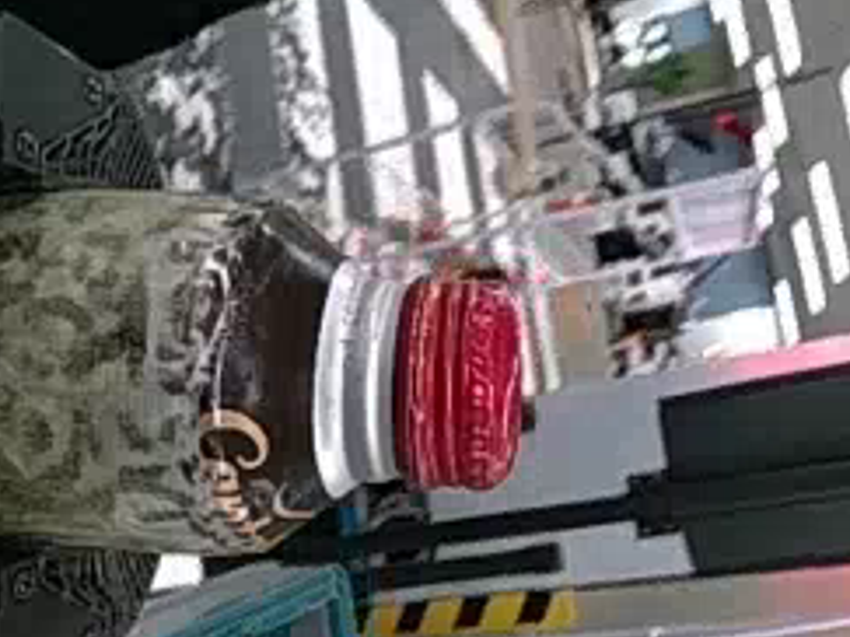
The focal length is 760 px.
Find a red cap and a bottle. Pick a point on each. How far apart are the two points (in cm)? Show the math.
Red cap: pixel (456, 400), depth ≈ 13.0 cm
Bottle: pixel (120, 372), depth ≈ 12.1 cm
Gap in the image plane ≈ 5.4 cm
Depth gap = 13.0 − 12.1 = 0.9 cm
Distance = √(gap in the image plane² + depth gap²) = √(5.4² + 0.9²) = 5.5 cm
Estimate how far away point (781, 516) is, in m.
1.278
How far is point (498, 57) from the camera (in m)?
6.547
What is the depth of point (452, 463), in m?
0.133
